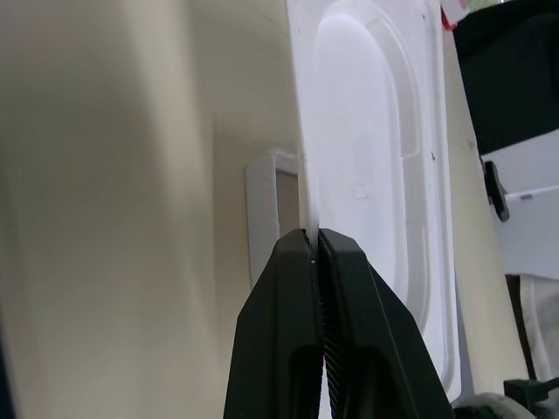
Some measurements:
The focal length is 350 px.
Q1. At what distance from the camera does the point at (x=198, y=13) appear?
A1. That's 179 mm.

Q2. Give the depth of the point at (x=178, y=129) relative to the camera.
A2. I'd say 157 mm.

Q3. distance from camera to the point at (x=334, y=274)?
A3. Approximately 72 mm.

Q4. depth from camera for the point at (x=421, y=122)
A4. About 175 mm from the camera.

